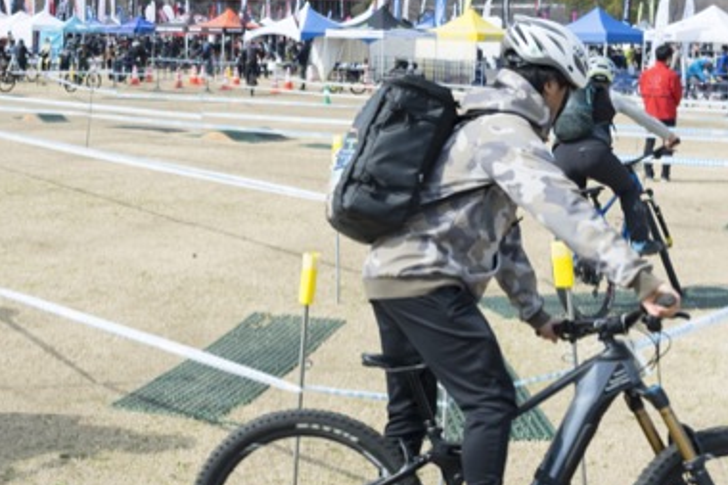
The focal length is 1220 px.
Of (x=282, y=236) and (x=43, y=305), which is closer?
(x=43, y=305)

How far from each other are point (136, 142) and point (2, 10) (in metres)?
33.6

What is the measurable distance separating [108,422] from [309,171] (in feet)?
40.6

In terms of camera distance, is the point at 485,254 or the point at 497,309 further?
the point at 497,309

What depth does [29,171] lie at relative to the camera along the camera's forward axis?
55.8 feet

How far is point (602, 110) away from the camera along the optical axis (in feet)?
31.3

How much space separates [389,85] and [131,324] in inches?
197

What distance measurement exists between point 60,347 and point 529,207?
16.2 ft

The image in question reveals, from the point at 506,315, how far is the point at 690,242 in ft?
13.9

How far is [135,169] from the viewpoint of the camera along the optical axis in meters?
17.4

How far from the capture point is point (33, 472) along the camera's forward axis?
567 centimetres

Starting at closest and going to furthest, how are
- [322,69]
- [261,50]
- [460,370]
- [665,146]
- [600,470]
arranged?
[460,370]
[600,470]
[665,146]
[322,69]
[261,50]

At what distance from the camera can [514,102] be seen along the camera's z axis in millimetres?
3810

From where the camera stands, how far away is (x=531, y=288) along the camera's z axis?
13.3 feet

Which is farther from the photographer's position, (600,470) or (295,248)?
(295,248)

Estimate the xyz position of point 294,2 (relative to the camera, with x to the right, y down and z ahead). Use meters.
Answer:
(-4.26, -14.34, 74.22)

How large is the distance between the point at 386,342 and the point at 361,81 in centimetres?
4490

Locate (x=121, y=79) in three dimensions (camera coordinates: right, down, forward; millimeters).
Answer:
(-9784, -6585, 49065)

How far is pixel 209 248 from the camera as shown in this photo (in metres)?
11.4

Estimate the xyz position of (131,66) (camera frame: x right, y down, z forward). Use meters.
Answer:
(-9.86, -7.47, 51.54)

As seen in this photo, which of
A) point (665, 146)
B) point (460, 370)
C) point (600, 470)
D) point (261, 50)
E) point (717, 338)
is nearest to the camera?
point (460, 370)

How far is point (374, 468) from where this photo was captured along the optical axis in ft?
13.3

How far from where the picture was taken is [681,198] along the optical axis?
1628 centimetres
